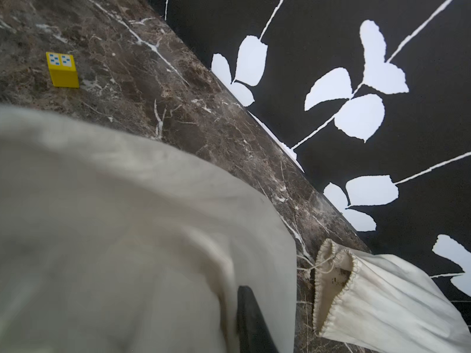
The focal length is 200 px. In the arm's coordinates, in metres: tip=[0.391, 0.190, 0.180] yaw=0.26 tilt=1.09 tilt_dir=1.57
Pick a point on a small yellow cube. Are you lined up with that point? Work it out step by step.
Small yellow cube: at (61, 68)
Where the gripper would land if lowered vertically: (161, 306)
Gap right in the image ≈ -0.179 m
Gap up in the image ≈ 0.248 m
Image right, in the arm's axes = (cos(yaw), sin(yaw)) = (cos(0.26), sin(0.26)) = (0.966, 0.257)
Image up, in the arm's axes = (-sin(yaw), cos(yaw)) = (-0.257, 0.966)
Move = gap right × image right + gap up × image up = -0.179 × (0.966, 0.257) + 0.248 × (-0.257, 0.966) = (-0.237, 0.194) m
New position = tip + move = (0.391, 0.190) + (-0.237, 0.194) = (0.154, 0.384) m
Length of the move = √((-0.237)² + 0.194²) = 0.306 m
Lined up (within 0.02 m)? 0.306 ≥ 0.02, so no
